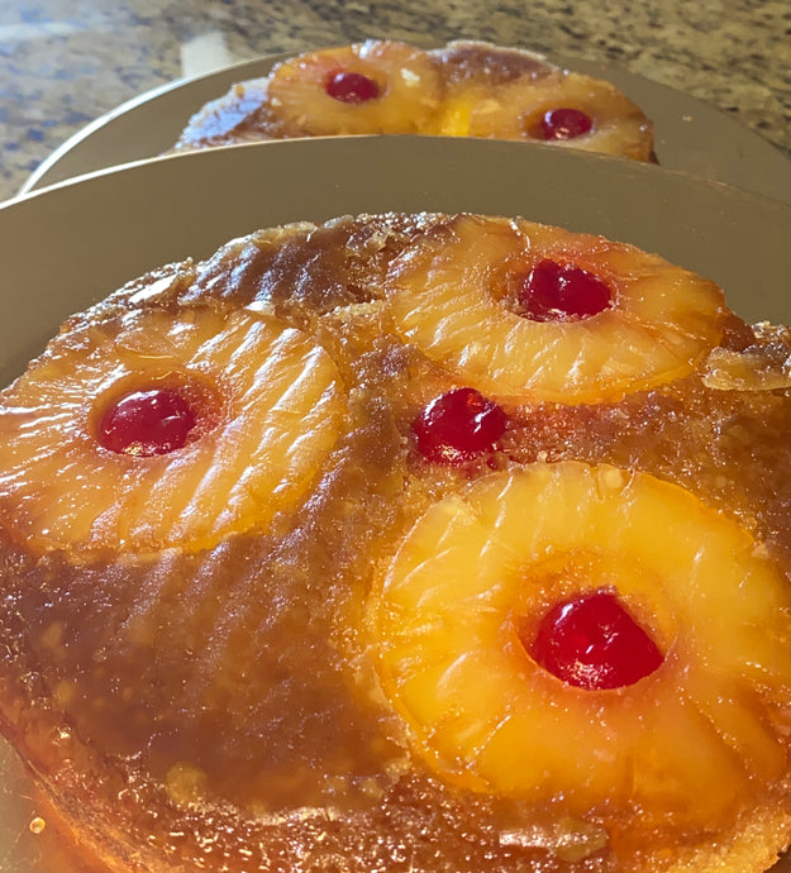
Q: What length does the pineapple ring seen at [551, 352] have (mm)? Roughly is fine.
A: 84
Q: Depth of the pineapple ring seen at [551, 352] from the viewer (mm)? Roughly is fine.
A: 340
